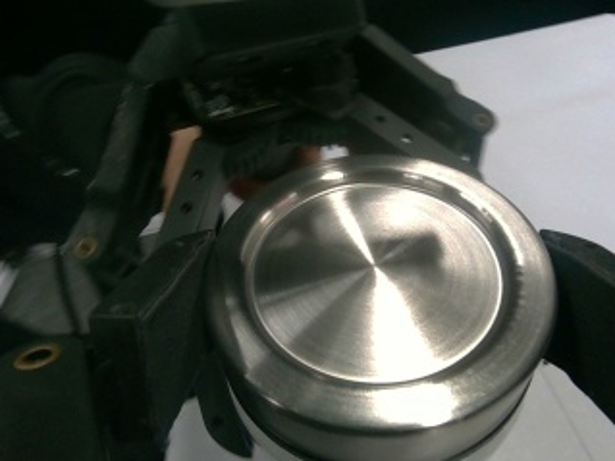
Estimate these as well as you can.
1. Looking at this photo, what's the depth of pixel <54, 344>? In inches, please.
The camera is 2.5 in from pixel <54, 344>.
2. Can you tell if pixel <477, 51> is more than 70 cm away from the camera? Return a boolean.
false
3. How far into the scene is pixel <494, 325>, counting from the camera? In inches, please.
I'd estimate 2.8 in.
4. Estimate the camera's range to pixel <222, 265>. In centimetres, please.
Roughly 8.2 cm.
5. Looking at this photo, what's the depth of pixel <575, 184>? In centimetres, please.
It's roughly 29.8 cm from the lens.
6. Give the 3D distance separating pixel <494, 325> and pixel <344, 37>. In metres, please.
Around 0.073 m, point to point.
